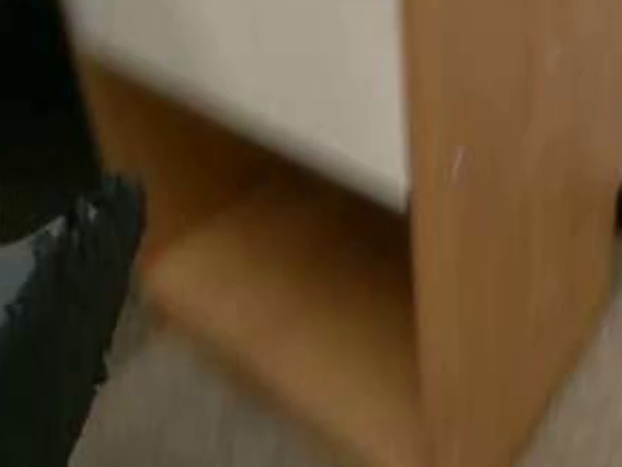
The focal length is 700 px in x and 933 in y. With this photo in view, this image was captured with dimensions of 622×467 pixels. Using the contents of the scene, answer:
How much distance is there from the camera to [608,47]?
576mm

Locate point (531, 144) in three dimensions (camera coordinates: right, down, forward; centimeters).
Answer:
(16.3, -4.9, 49.4)

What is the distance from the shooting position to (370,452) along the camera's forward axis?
624 millimetres

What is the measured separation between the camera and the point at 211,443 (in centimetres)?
76.4

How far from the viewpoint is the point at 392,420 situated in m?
0.643

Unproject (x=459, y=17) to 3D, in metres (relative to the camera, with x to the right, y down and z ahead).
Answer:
(0.085, -0.093, 0.387)

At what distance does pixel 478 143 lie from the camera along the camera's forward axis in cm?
43.6

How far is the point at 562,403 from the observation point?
704mm

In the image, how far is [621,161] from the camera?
2.209ft

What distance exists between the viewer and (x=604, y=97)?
59.3 centimetres

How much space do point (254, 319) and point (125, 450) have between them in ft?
0.577

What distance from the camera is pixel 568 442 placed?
673 millimetres

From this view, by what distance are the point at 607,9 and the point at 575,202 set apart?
129 mm

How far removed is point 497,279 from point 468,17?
0.555 ft

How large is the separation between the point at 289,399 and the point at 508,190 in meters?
0.305

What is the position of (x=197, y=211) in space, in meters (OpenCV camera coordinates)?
(-0.129, -0.020, 0.822)
